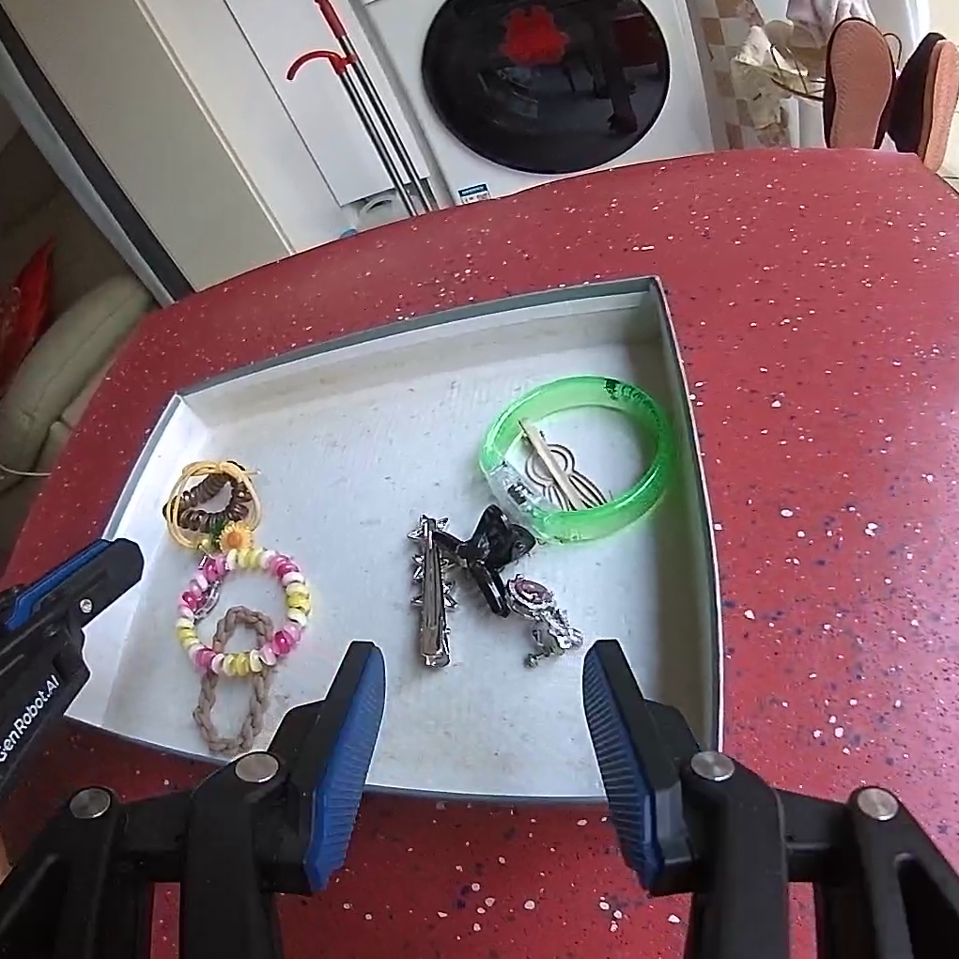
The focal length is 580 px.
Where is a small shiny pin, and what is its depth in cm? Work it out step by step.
Pixel: (544, 619)
Opposite edges: (524, 575), (557, 654)
Size in pixels = √((557 - 524)² + (654 - 575)²) = 86 px
Real size ≈ 2.9 cm
Distance from the camera = focal length · real size / size in pixels = 580 · 2.9 / 86 = 19.6 cm
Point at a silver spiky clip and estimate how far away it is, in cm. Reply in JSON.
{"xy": [431, 595], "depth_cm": 20.5}
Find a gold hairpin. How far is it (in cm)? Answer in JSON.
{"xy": [558, 466], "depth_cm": 22.7}
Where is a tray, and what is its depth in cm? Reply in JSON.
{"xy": [694, 473], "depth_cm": 17.9}
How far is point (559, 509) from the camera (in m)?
0.200
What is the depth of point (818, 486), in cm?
19.1
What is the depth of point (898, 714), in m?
0.138
